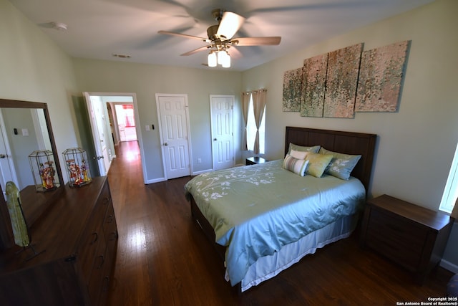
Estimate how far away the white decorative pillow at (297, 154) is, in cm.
283.2
